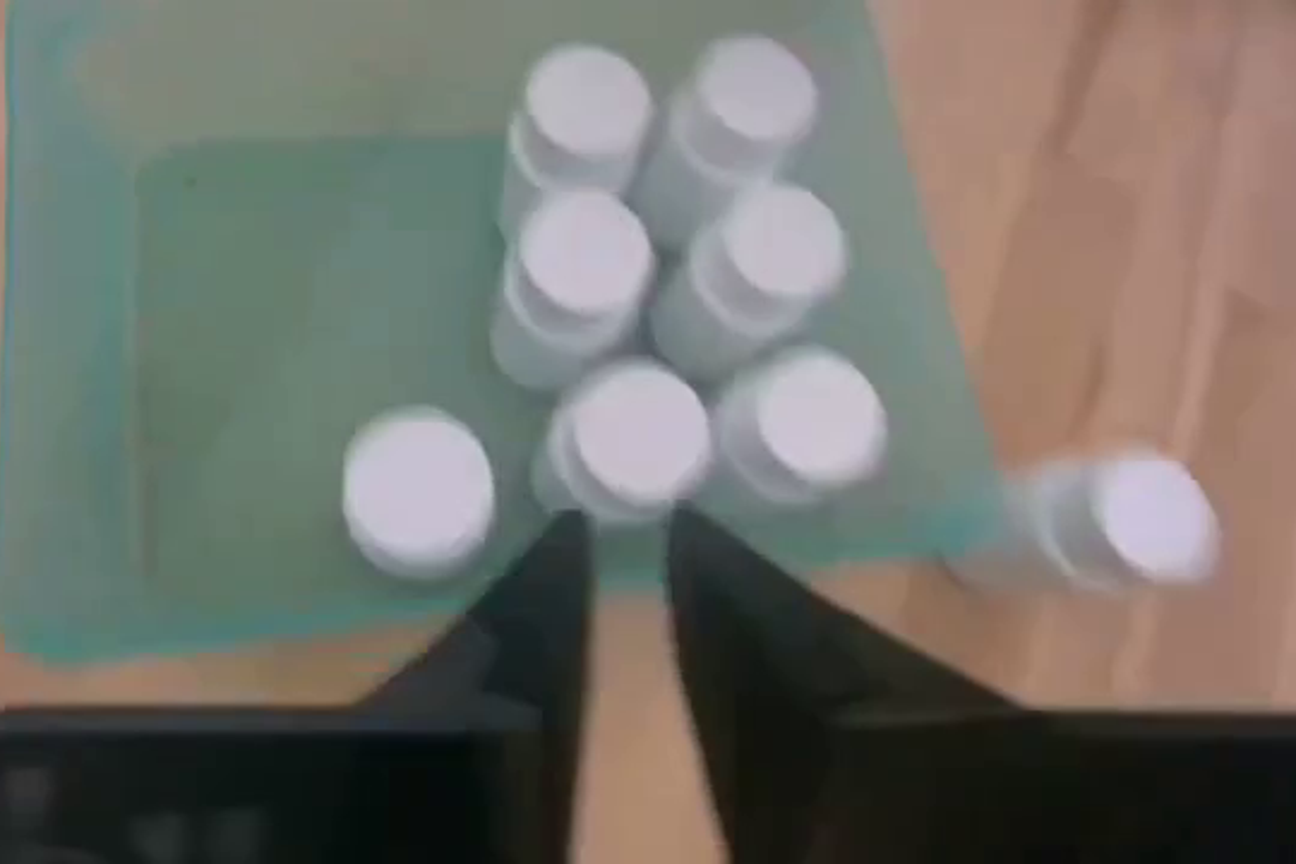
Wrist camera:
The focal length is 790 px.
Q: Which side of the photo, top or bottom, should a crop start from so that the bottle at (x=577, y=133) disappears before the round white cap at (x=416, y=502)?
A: Top
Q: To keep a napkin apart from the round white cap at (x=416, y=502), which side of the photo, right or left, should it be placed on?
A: Right
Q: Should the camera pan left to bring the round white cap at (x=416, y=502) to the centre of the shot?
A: Yes
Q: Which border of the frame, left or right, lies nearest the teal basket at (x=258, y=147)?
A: Left
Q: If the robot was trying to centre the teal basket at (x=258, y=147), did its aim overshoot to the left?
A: No
